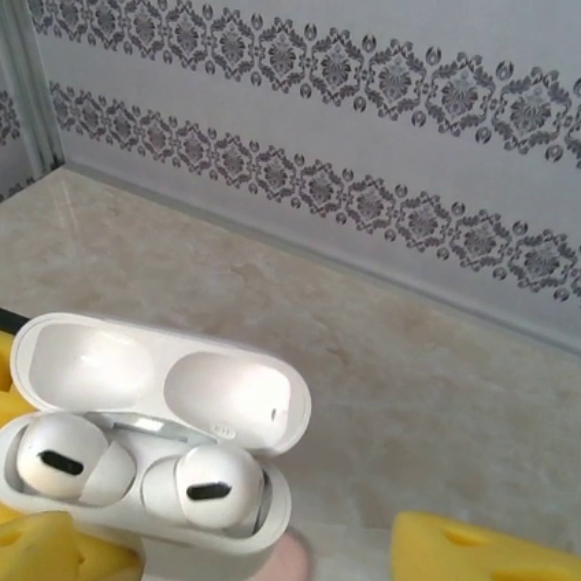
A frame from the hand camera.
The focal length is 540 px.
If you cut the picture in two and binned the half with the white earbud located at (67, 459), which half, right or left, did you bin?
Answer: Left.
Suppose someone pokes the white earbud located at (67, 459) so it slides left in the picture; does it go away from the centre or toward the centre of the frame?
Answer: Away from the centre.
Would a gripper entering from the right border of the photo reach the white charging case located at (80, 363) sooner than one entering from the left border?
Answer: No.
